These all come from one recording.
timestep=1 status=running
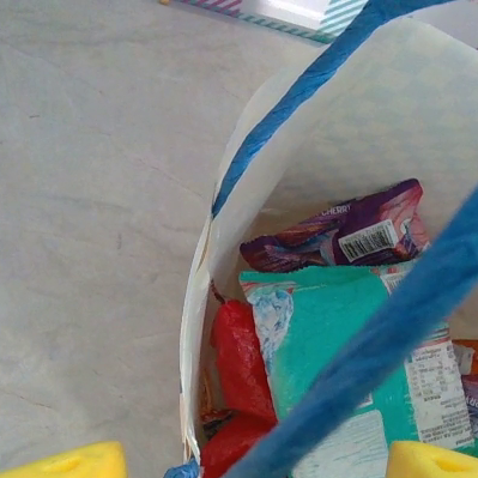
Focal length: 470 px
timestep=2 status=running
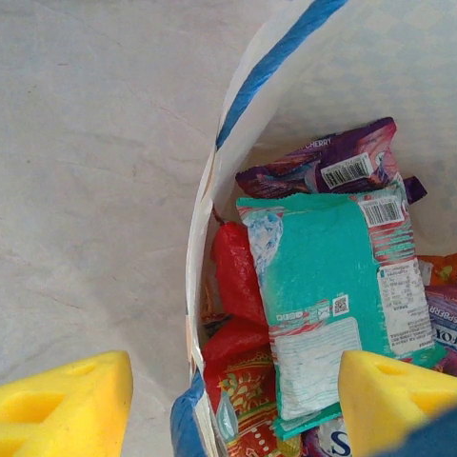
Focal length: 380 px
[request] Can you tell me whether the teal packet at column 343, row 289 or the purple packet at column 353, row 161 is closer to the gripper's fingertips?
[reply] teal packet
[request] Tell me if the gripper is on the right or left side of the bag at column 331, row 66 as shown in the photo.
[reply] left
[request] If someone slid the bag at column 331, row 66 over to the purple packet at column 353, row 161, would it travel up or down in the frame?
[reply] down
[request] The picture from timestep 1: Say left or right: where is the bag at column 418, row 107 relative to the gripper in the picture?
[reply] right
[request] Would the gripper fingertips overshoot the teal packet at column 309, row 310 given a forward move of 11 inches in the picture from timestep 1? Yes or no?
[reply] yes
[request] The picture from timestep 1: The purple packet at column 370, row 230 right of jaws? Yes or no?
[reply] yes
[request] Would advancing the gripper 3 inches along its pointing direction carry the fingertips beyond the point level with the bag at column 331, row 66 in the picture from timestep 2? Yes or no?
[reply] no
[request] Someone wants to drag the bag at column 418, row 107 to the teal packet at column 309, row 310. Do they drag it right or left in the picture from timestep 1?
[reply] left
